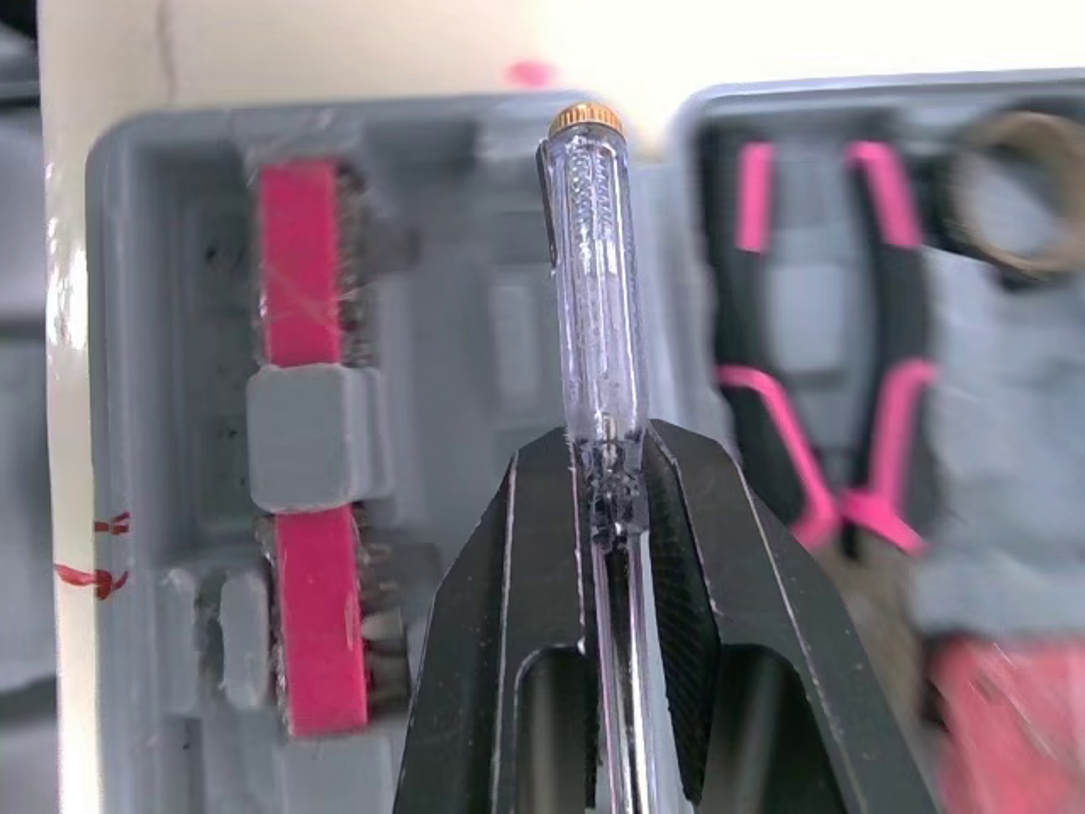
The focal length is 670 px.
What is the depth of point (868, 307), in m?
0.155
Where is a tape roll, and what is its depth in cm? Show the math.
Pixel: (1048, 139)
Edges: (1013, 112), (1013, 270)
Apparent size = 270 − 112 = 158 px
Actual size ≈ 3.7 cm
Distance from the camera = focal length × actual size / apparent size = 670 × 3.7 / 158 = 15.7 cm
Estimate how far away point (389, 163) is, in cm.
14.7
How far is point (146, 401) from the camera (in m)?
0.138
